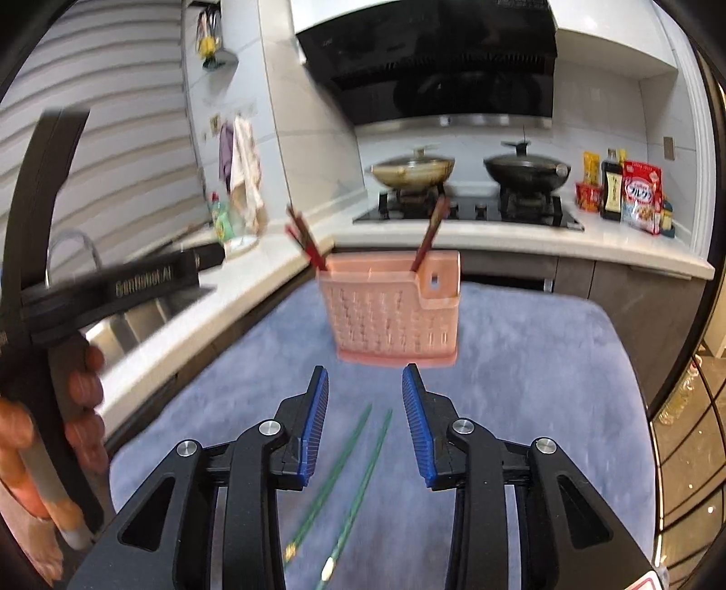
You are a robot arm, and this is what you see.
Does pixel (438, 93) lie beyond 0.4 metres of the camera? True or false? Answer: True.
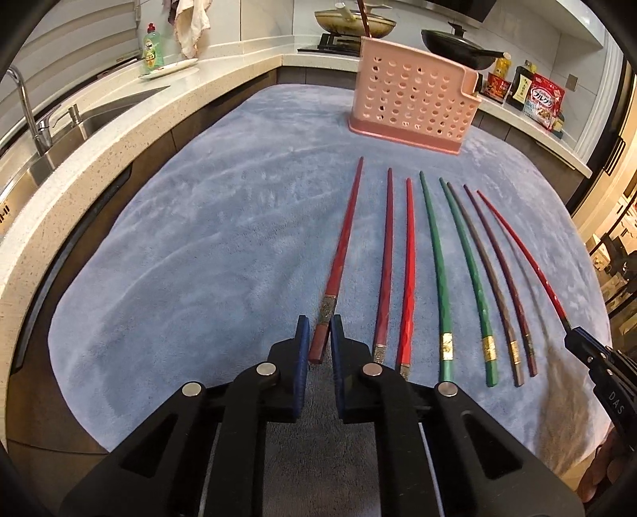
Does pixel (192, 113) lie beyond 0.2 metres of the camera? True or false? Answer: True.
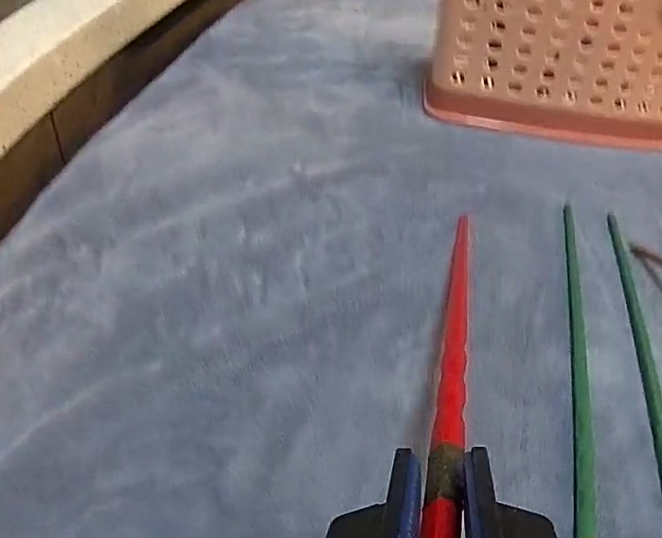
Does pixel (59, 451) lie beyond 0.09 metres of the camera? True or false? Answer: True.
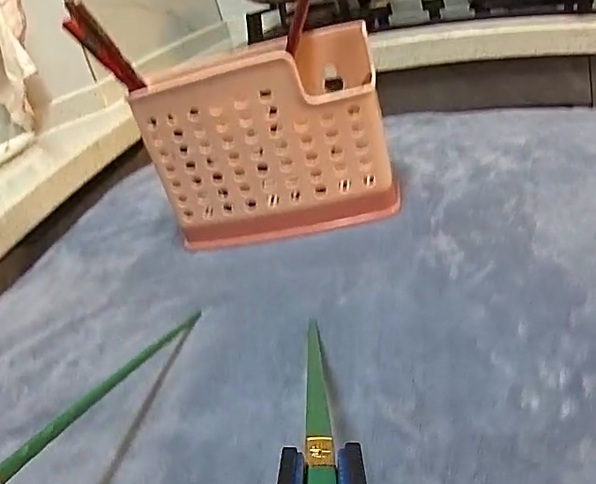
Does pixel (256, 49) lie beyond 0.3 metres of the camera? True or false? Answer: True.
